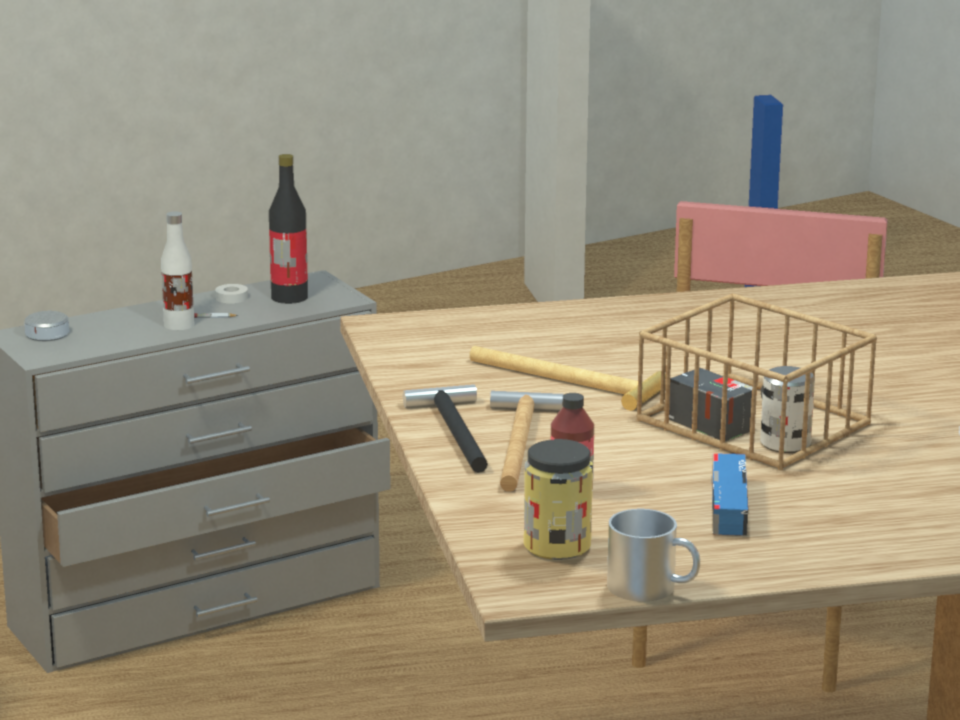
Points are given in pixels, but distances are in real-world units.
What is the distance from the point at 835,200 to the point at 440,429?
169.33 inches

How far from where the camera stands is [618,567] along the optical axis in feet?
9.716

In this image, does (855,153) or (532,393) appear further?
(855,153)

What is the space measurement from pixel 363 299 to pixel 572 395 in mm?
1598

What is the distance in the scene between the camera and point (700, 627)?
4.841m

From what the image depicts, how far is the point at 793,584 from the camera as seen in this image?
3.011 meters

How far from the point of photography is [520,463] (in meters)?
3.316

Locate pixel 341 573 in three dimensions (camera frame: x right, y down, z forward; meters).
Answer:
(-0.291, 0.449, 4.927)

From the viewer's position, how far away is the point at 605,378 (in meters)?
3.605

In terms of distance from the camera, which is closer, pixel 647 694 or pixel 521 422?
pixel 521 422

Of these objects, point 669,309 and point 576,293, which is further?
point 576,293

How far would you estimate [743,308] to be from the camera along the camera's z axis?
396.4cm

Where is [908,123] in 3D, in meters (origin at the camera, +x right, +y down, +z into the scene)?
(1.359, -0.750, 7.424)

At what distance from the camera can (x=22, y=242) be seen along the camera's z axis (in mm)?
6179

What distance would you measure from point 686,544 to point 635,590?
87 mm

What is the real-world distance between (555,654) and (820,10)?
10.546ft

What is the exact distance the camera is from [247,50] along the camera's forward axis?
6.337 metres

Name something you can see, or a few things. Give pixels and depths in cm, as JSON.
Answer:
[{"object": "jar", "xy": [558, 499], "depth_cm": 303.5}, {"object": "can", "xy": [792, 411], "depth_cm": 337.2}]
